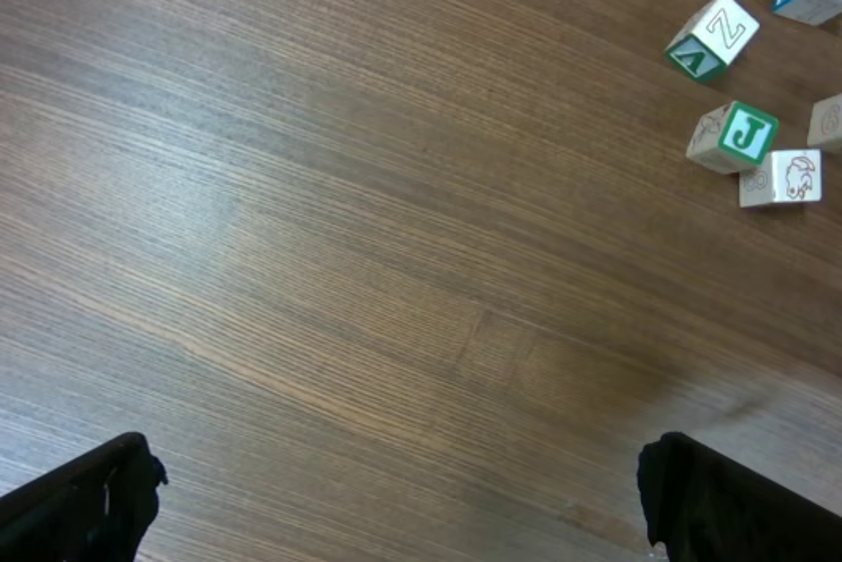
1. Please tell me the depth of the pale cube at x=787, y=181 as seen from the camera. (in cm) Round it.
30
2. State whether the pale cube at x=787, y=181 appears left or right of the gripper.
right
